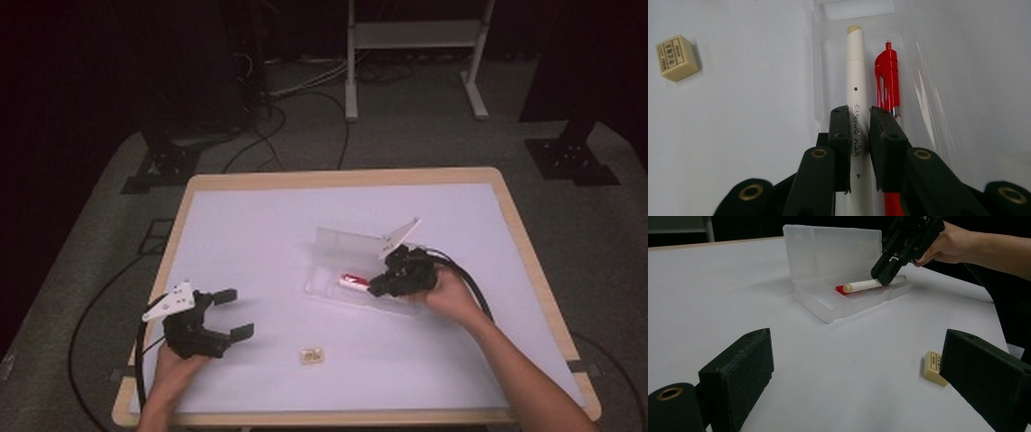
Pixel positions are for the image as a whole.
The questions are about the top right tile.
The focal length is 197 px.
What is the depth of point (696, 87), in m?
0.159
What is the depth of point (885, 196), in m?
0.095
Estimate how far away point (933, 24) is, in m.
0.159
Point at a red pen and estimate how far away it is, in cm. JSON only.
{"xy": [886, 74], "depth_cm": 13.4}
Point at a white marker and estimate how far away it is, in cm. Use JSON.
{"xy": [856, 77], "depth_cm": 9.7}
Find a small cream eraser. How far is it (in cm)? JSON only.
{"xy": [676, 57], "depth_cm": 15.5}
